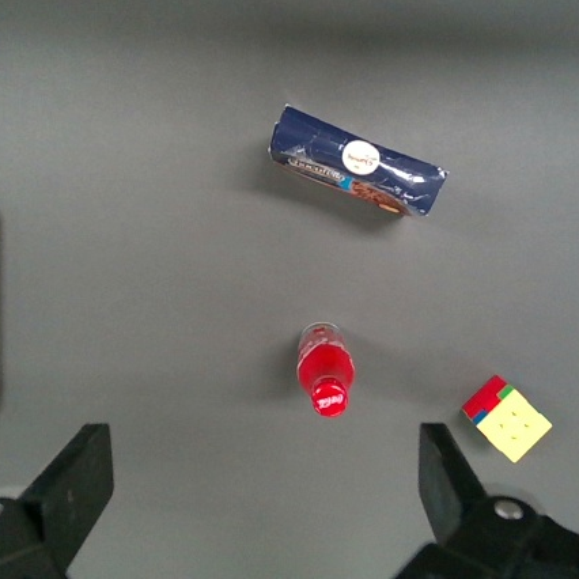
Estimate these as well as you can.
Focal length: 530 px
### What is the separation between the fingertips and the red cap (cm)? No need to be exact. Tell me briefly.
The gap is 26 centimetres.

